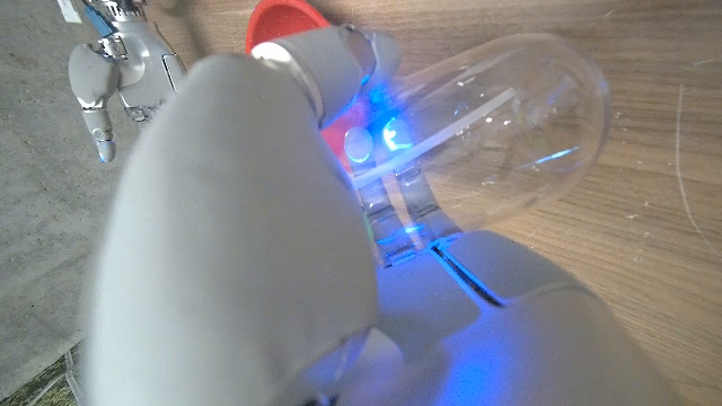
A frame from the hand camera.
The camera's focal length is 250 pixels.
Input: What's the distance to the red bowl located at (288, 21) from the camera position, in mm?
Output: 252 mm
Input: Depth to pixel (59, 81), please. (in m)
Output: 0.618 m
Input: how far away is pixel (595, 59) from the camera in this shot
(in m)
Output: 0.158 m
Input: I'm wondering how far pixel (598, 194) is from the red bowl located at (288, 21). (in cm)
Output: 30.5 cm
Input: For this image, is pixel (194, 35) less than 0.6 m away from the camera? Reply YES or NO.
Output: YES
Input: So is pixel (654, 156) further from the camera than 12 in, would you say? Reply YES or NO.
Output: NO
